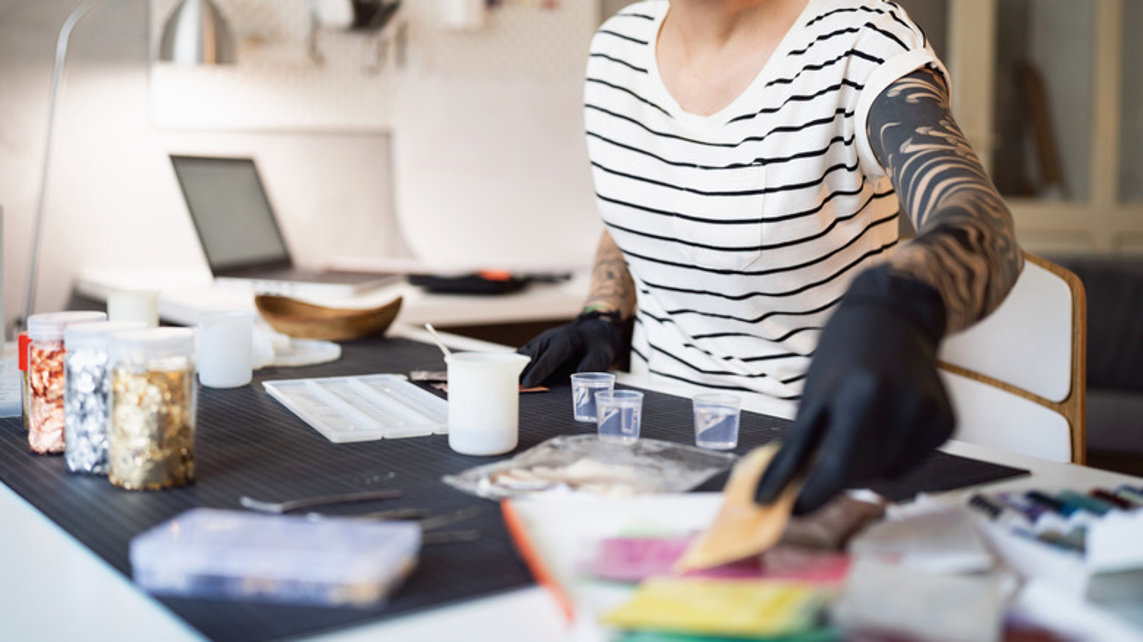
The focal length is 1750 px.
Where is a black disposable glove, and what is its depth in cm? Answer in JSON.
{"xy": [866, 395], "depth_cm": 98.3}
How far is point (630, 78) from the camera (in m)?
1.85
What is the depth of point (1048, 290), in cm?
167.8
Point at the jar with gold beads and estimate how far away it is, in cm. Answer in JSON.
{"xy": [153, 409], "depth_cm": 120.5}
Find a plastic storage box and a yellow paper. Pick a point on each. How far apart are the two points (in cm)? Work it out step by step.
Plastic storage box: at (274, 559), depth ≈ 101.0 cm
Yellow paper: at (721, 607), depth ≈ 92.8 cm
Offset in the image plane ≈ 25.1 cm
Depth offset = 101.0 - 92.8 = 8.2 cm
Straight-line distance = √(offset in the image plane² + depth offset²) = √(25.1² + 8.2²) = 26.4 cm
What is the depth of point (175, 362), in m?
1.21
